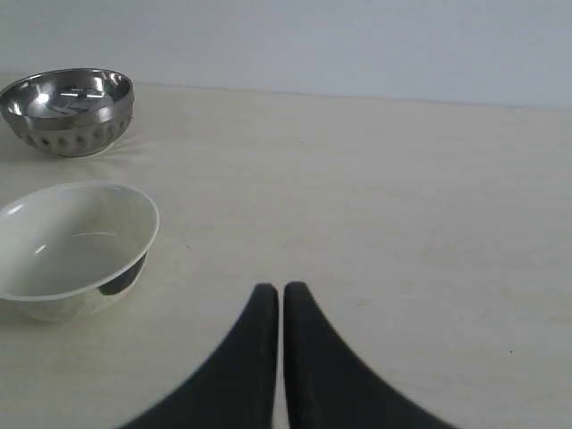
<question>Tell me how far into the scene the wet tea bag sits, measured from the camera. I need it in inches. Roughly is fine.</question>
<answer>Wet tea bag not found</answer>
<question>From where this photo was taken, how far away is the point at <512, 390>, in inches? Roughly is fine.</question>
<answer>11 in</answer>
<question>Check whether the camera can see a white bowl. Write 1 for yes and 0 for no.</question>
<answer>1</answer>
